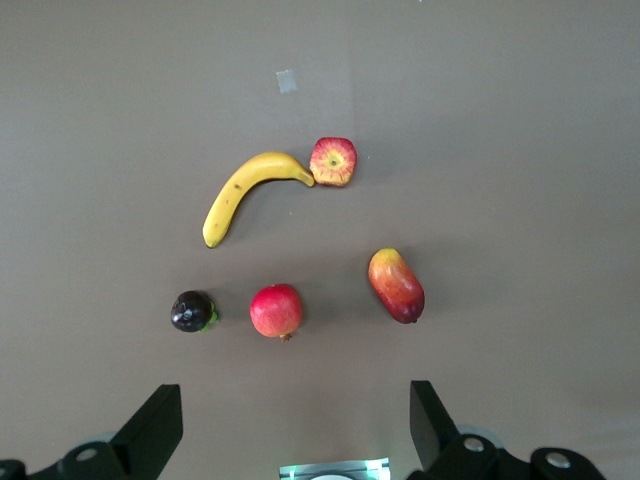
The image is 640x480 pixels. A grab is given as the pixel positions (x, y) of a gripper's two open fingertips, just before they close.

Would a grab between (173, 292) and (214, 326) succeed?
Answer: Yes

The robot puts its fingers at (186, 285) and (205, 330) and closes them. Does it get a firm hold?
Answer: Yes

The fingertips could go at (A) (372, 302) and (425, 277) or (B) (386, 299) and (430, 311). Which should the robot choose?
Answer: A

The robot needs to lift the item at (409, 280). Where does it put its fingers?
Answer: [[373, 298], [419, 270]]

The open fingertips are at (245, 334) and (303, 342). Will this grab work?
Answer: No

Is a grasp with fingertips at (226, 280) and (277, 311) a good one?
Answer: No

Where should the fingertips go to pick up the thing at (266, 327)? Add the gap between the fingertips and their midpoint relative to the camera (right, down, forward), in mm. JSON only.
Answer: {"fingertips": [[248, 299], [305, 318]], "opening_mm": 90, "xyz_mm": [-69, 98, 586]}

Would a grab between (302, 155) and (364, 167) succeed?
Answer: Yes

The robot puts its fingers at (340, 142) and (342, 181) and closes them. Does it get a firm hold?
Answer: No

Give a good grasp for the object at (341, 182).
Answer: [[325, 130], [341, 191]]

